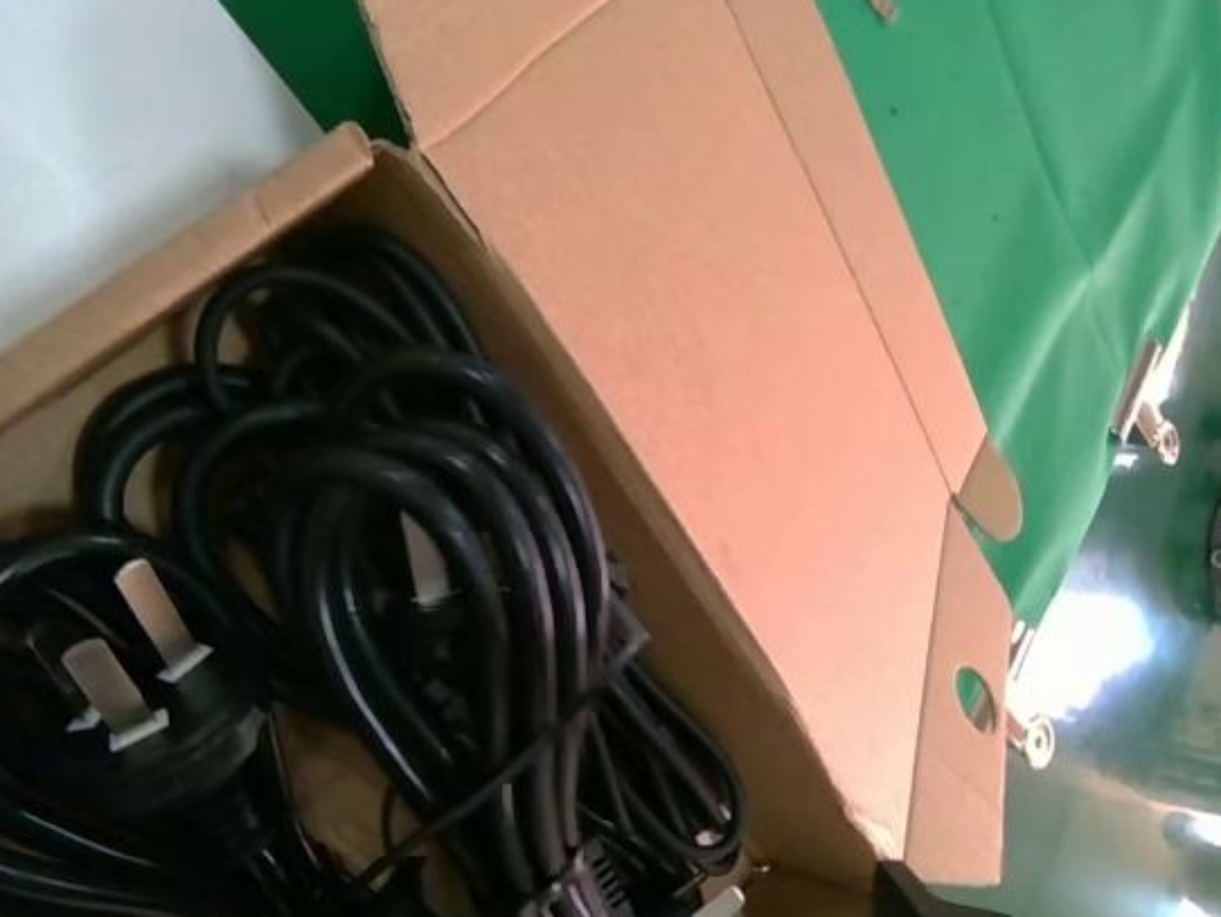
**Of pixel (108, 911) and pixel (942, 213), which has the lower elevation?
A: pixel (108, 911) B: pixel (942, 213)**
B

